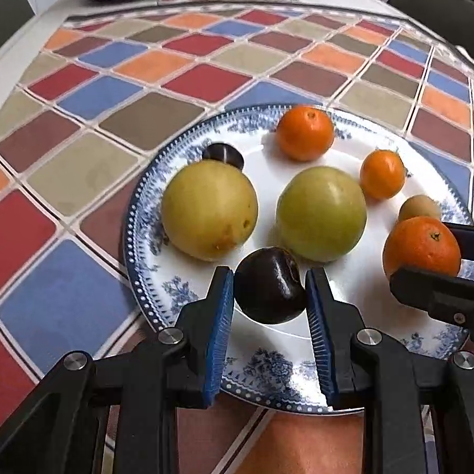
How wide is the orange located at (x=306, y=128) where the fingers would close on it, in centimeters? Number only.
3.9
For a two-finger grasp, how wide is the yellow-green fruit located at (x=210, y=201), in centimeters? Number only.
4.5
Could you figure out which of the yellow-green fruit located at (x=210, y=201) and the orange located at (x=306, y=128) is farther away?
orange
